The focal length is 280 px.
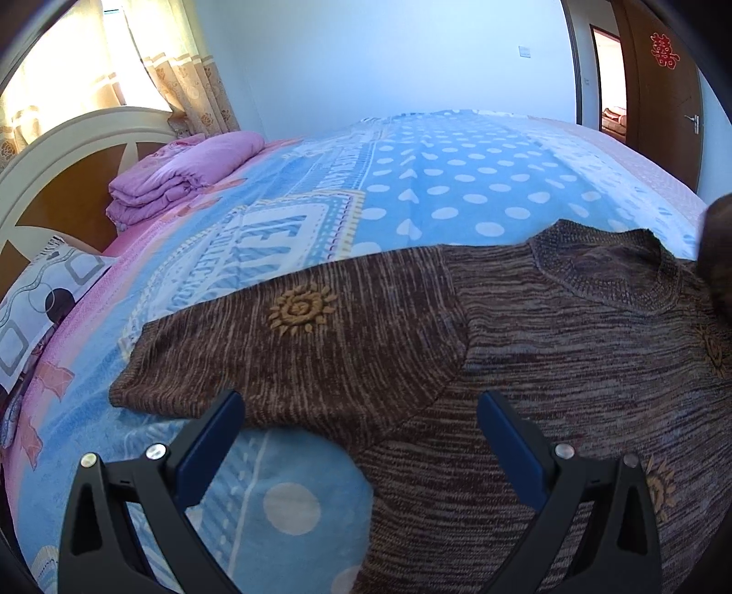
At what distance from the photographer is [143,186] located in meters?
0.617

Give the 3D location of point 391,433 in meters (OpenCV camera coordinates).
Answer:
(0.017, 0.060, 0.127)

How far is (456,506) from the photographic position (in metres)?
0.100

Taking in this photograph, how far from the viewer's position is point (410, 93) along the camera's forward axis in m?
1.438

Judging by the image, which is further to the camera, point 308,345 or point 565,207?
point 565,207

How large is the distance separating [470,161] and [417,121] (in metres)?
0.530

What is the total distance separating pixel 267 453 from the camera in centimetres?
13.7

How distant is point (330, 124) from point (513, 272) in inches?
78.27

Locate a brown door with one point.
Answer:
[663, 92]

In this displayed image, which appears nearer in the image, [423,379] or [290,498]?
[290,498]

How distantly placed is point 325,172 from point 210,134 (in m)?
1.085

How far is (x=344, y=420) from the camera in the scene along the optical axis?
0.132 m

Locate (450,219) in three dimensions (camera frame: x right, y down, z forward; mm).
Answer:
(98, -98, 274)

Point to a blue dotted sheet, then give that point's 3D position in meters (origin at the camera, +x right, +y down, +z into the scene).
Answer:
[458,192], at (0.128, -0.151, 0.317)

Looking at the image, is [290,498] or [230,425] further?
[290,498]

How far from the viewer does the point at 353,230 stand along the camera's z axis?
0.287 metres

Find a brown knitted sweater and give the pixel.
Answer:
(526, 366)

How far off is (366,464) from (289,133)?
2190 millimetres

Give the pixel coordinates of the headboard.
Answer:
(69,151)

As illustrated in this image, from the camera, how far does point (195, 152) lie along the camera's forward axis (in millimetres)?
683

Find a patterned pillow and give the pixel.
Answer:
(41,297)

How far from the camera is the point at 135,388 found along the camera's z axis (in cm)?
17.5
